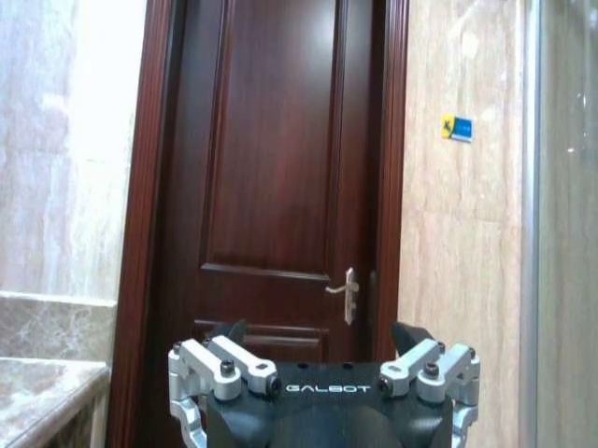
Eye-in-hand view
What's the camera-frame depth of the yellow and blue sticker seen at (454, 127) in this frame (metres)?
1.072m.

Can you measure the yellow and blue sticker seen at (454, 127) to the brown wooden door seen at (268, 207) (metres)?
0.686m.

